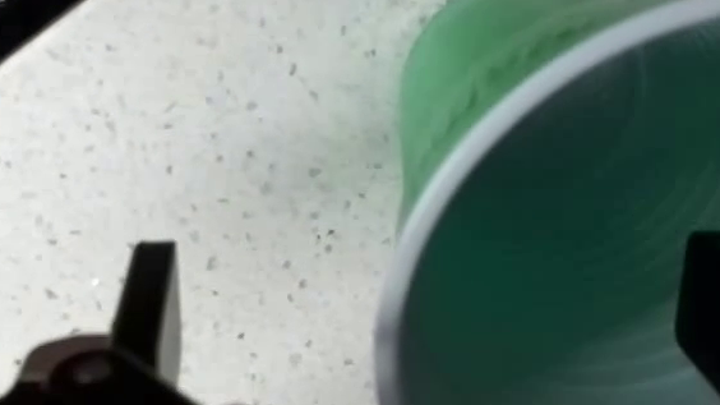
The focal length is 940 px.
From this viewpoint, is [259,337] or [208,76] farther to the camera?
[259,337]

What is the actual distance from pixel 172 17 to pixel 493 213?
0.091 meters

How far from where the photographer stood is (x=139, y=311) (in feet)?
0.430

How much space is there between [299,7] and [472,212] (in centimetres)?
6.5

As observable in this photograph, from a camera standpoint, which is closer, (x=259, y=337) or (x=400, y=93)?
(x=400, y=93)

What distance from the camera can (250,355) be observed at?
0.852 ft

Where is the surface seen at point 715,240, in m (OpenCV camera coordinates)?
(0.057, 0.006, 0.161)

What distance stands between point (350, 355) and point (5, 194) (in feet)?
0.338

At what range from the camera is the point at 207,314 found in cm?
25.3

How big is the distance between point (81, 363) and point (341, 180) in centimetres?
13.3

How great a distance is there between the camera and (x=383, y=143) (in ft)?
0.781

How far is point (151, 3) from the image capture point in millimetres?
218

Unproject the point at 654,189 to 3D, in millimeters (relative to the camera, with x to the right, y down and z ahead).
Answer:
(68, -3, 229)

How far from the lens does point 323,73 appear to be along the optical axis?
230 millimetres

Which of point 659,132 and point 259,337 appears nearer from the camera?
point 659,132

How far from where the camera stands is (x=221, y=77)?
227 millimetres

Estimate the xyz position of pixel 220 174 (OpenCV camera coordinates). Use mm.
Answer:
(-36, -7, 237)

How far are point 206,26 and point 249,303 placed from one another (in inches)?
3.03

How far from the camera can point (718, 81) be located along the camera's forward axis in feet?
0.700

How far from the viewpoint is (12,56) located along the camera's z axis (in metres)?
0.220

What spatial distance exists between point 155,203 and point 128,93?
30 mm
